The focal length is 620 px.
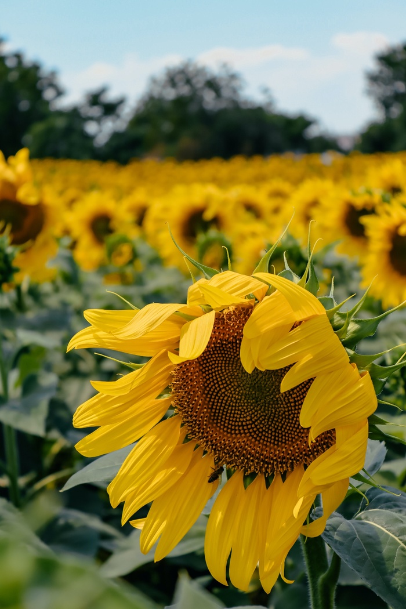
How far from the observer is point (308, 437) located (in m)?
0.98

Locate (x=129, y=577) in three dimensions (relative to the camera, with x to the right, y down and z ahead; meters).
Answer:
(-0.26, 0.95, 2.15)

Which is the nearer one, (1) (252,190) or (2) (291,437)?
(2) (291,437)

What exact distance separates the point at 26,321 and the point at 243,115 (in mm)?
22004

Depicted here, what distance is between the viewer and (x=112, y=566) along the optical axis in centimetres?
161

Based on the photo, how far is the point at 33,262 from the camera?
3328 millimetres

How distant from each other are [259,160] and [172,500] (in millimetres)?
11547

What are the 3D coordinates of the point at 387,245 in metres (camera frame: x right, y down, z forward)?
(0.80, -0.25, 2.66)

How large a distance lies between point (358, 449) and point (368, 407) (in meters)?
0.06

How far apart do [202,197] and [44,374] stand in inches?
80.3

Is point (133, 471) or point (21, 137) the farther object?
point (21, 137)

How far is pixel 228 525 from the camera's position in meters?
1.07

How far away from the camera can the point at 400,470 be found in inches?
59.9

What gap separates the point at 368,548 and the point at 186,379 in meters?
0.41

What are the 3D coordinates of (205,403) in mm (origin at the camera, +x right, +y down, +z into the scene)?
(5, 178, 1107)

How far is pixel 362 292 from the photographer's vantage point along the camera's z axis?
3.39 metres

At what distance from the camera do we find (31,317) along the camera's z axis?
2.86 meters

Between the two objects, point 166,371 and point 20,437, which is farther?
point 20,437

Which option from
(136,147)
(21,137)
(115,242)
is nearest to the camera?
(115,242)

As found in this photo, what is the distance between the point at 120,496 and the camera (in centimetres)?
107

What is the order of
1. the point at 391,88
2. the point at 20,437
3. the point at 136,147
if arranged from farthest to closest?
the point at 391,88 → the point at 136,147 → the point at 20,437

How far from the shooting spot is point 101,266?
4609 millimetres

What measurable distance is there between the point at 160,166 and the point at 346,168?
500 centimetres
